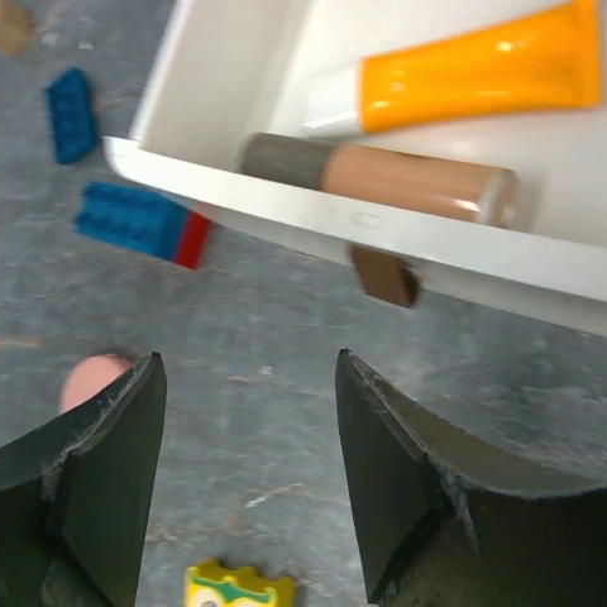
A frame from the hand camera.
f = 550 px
[request] To retreat from the blue brick @ (73,132), should a gripper at the image's centre head right or left in the picture?
[reply] Right
[request] Would the blue brick @ (73,132) have a smaller row number than the wooden cube @ (3,25) in an image array where row 0 is the top?
[reply] No
[request] If this image is rotated 90 degrees counterclockwise, would the blue brick @ (73,132) end up below or above the gripper?
[reply] Below
